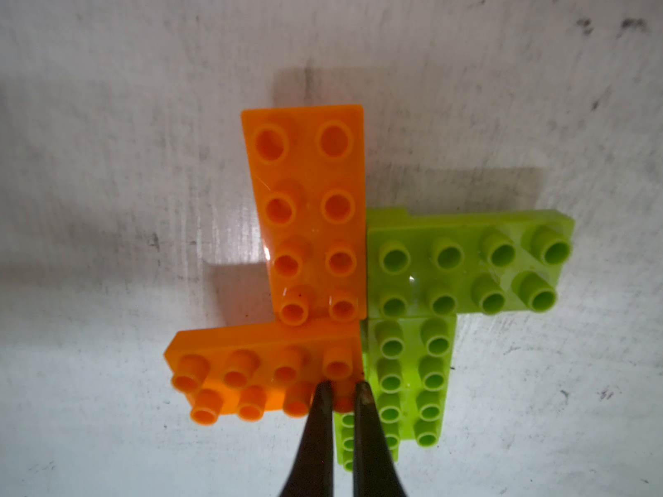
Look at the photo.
Question: In image coordinates where x increases rightward, what sign, positive or negative, does the horizontal displacement from the small green brick near (463, 263) to the orange brick near (305, 145) have?
a. positive
b. negative
Answer: b.

Question: To stop the orange brick near (305, 145) from being pushed sideways into the small green brick near (463, 263), which side of the orange brick near (305, 145) should a stopper go on, right or left, as the camera sees it?
a. left
b. right
Answer: b.

